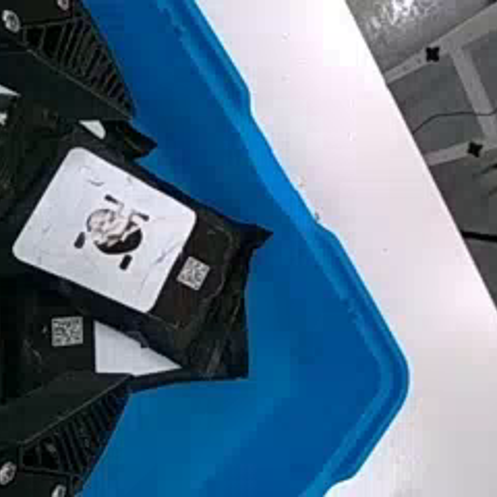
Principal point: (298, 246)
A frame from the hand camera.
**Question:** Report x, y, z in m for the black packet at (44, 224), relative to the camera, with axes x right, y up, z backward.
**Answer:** -0.110, 0.010, -0.192

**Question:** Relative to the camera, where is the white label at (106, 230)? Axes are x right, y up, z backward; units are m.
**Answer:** -0.088, 0.007, -0.206

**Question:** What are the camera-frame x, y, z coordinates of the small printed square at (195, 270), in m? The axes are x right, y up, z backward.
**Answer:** -0.054, -0.012, -0.234

